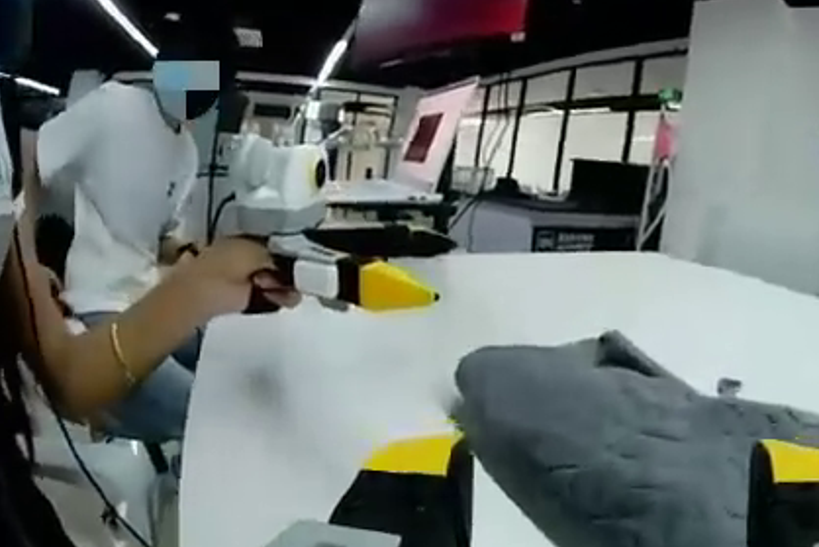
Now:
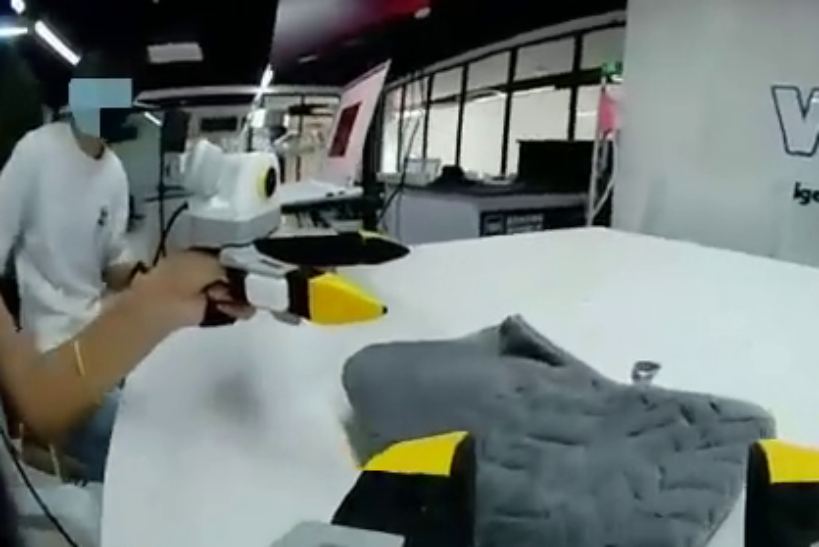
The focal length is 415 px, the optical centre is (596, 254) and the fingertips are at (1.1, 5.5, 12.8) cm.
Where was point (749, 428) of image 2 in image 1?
out of view
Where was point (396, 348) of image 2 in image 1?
[510, 350]
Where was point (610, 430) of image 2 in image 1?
[706, 431]
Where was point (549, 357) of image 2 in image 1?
[645, 369]
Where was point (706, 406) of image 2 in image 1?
[786, 416]
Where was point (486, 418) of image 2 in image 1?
[598, 415]
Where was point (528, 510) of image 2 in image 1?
[652, 489]
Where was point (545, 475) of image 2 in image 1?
[656, 464]
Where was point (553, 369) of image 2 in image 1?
[650, 379]
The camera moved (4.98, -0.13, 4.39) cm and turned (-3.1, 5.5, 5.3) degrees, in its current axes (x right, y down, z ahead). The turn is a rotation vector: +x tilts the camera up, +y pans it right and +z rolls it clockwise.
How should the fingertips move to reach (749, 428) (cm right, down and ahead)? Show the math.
Match in image 1: out of view, so can't triangulate
Estimated depth ≈ 19.2 cm
Right of the camera ≈ 7.9 cm
Down from the camera ≈ 9.0 cm
Offset = (right, down, depth) − fingertips = (7.9, 9.0, 19.2) − (1.1, 5.5, 12.8) = (6.8, 3.5, 6.4) cm
Between the fingers? no
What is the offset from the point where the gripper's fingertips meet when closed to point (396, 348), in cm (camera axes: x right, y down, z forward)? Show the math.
Match in image 1: (510, 350)
Lens distortion: too large to triangulate
Estimated depth ≈ 27.2 cm
Right of the camera ≈ -14.6 cm
Down from the camera ≈ 6.8 cm
Offset = (right, down, depth) − fingertips = (-14.6, 6.8, 27.2) − (1.1, 5.5, 12.8) = (-15.7, 1.3, 14.4) cm
Between the fingers? no
